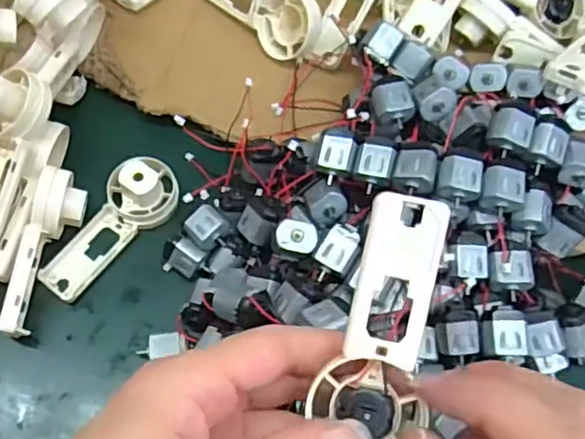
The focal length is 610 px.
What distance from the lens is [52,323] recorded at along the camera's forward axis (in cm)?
32.0

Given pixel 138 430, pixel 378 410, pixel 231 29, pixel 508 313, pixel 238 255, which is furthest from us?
pixel 231 29

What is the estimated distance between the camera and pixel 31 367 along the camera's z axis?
30.8cm

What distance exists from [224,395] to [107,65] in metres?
0.259

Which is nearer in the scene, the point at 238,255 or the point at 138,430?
the point at 138,430

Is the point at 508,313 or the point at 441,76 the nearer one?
the point at 508,313

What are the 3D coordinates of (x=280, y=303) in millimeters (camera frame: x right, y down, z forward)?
(-6, 39, 284)

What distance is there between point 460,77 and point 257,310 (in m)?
0.173

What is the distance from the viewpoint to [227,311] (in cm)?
27.8

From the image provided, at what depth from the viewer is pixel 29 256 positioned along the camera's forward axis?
1.004 ft

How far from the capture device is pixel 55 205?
1.023 ft

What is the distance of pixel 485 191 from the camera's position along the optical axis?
29.9 cm

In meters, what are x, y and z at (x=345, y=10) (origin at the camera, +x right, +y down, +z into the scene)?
(0.032, -0.131, 0.396)

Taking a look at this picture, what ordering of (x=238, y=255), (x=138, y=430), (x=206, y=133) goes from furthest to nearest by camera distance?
1. (x=206, y=133)
2. (x=238, y=255)
3. (x=138, y=430)

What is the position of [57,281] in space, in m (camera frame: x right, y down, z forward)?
(-0.130, 0.034, 0.327)

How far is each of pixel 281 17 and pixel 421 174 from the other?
151 mm

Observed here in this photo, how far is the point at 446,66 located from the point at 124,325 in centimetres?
22.4

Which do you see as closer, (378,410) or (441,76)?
(378,410)

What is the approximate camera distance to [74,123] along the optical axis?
1.227 feet

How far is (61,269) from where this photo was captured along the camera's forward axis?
32.9cm

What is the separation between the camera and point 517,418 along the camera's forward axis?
176 millimetres

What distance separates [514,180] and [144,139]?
0.213 metres

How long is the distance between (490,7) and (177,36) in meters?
0.193
